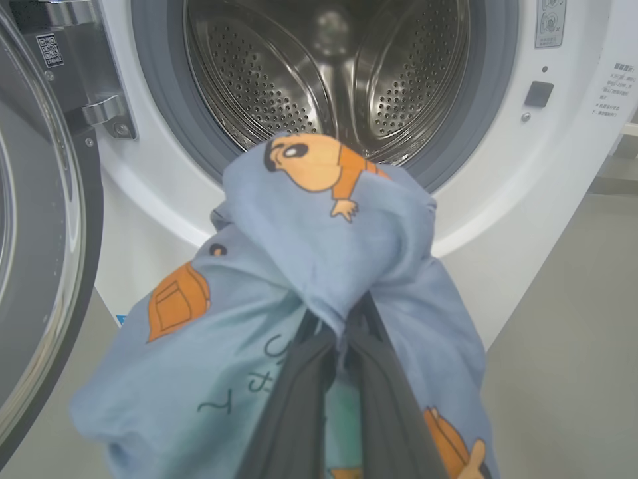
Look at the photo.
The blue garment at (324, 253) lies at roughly 3 in from the camera.
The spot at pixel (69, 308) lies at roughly 8 in from the camera.
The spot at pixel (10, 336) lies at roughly 8 in from the camera.
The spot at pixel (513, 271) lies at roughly 16 in from the camera.
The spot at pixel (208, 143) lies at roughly 14 in from the camera.
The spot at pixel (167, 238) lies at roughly 15 in from the camera.
